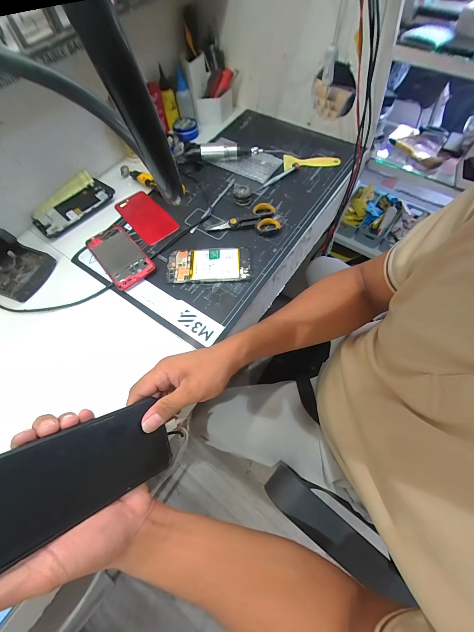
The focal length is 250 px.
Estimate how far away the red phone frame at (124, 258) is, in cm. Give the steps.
Edge pixels: (103, 231), (139, 282)
Real size parallel to the image plane ≈ 11.5 cm
Size in the image = √((139 − 103)² + (282 − 231)²) = 62 px
Depth = focal length × real size ÷ size in the image = 250 × 11.5 ÷ 62 = 46.4 cm
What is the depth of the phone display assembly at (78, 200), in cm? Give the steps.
Edge pixels: (41, 233), (103, 182)
Real size parallel to the image plane ≈ 16.1 cm
Size in the image = √((103 − 41)² + (233 − 182)²) = 80 px
Depth = focal length × real size ÷ size in the image = 250 × 16.1 ÷ 80 = 50.3 cm
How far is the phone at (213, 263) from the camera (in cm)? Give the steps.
Edge pixels: (166, 266), (250, 264)
Real size parallel to the image plane ≈ 15.0 cm
Size in the image = √((250 − 166)² + (266 − 264)²) = 84 px
Depth = focal length × real size ÷ size in the image = 250 × 15.0 ÷ 84 = 44.6 cm
